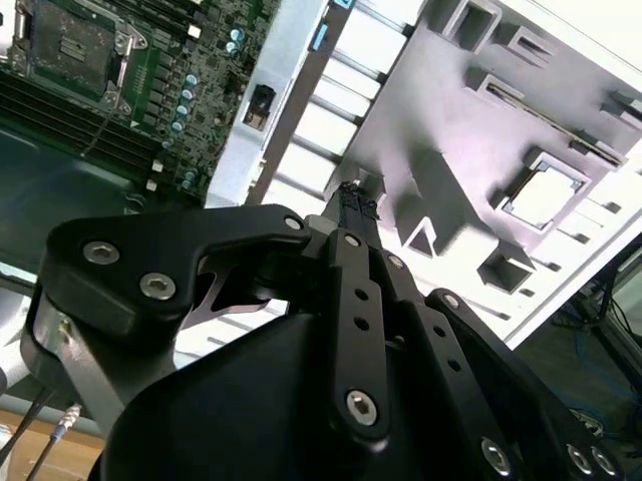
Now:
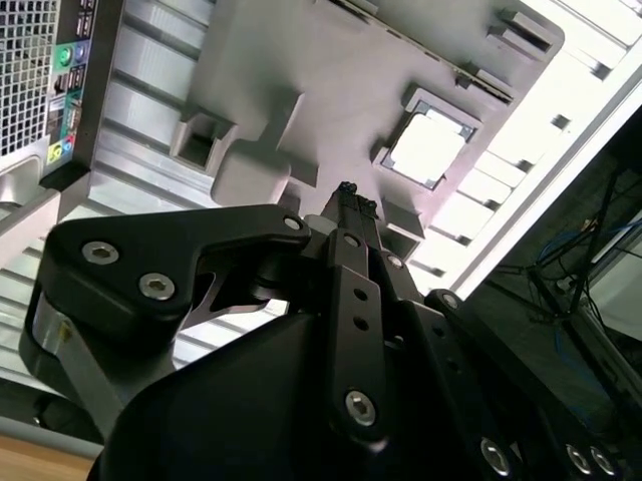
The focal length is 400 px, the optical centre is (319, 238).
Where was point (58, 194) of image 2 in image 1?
hidden
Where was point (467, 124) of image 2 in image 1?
[577, 179]
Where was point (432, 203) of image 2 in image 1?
[536, 239]
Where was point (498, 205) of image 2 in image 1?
[587, 239]
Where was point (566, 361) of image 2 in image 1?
[586, 363]
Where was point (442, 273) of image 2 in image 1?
[532, 293]
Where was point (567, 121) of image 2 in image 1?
out of view
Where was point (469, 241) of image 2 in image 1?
[559, 267]
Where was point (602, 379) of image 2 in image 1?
[633, 382]
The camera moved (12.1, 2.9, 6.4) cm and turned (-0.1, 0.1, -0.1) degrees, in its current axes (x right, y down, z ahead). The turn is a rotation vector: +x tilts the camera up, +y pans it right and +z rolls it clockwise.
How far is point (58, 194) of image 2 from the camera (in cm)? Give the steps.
Match in image 1: hidden, so can't triangulate
Estimated depth ≈ 27.9 cm
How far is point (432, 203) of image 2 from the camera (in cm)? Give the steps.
Match in image 1: (536, 239)
Lens distortion: small
Corrected for the turn = (536, 239) rotated by (0.1, -0.1, 0.1) degrees = (535, 239)
Shift in x = 535 - 432 = 103 px
Pixels from centre = 535 - 319 = 216 px
Depth = (focal length × move right - pixels from centre × move ahead) / shift = (400 × 12.1 - 216 × 6.4) / 103 = (4840 - 1382.4) / 103 = 3457.6 / 103 = 33.6 cm
